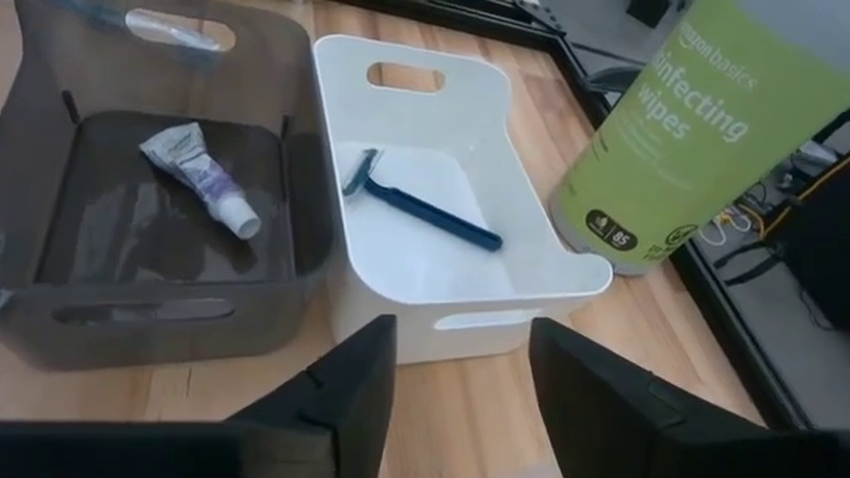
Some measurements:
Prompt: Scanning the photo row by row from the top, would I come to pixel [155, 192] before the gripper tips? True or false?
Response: true

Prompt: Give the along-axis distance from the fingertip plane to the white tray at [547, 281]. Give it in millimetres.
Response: 151mm

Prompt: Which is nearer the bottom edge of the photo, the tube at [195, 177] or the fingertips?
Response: the fingertips

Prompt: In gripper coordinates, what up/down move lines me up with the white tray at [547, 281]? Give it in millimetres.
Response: down 53mm

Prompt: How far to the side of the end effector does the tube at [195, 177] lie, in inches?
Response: left 6in

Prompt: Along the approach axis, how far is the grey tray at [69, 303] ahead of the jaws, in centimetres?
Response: 4cm

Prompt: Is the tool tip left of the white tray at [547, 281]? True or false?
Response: true

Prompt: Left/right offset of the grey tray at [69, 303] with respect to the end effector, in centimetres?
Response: left 13cm

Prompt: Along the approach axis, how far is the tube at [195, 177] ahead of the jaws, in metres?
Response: 0.15m

